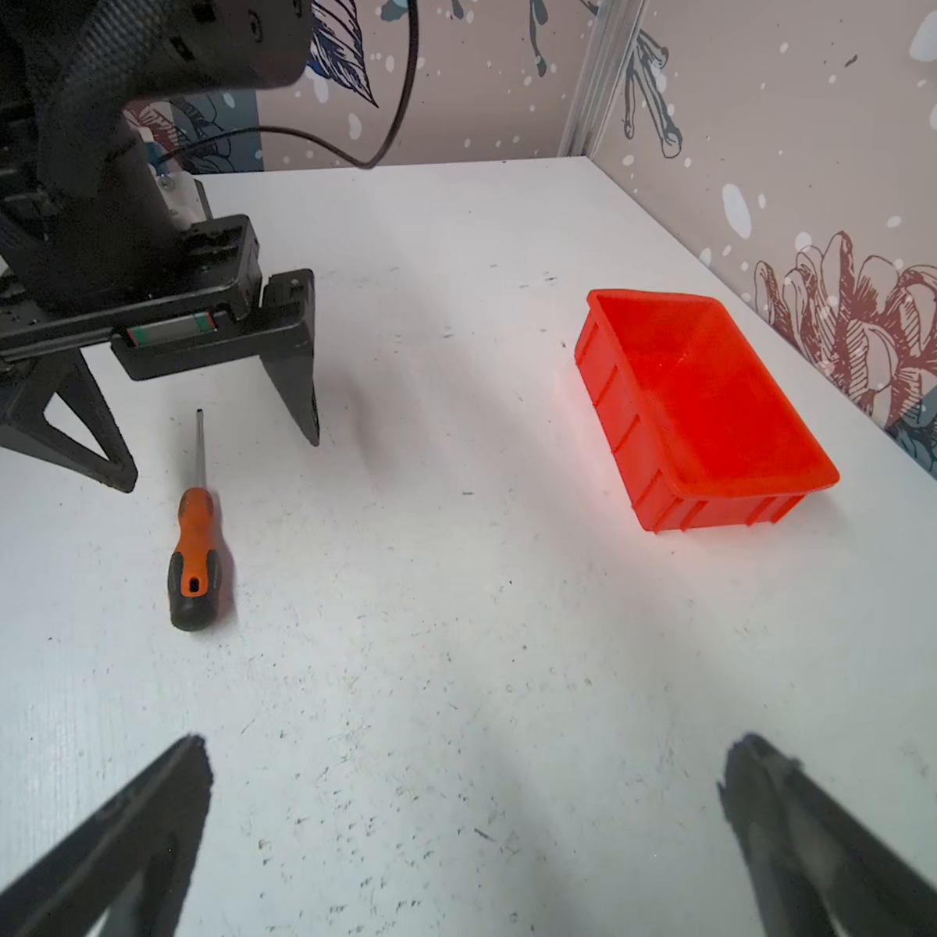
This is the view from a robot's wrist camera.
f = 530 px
Q: What is the forward (approach-axis) distance from the jaw tips to the screwdriver located at column 196, row 557 in m?
A: about 0.172 m
Q: Find the left/right offset of the screwdriver located at column 196, row 557 relative to the tips of the gripper. Measure in m.
A: left by 0.146 m
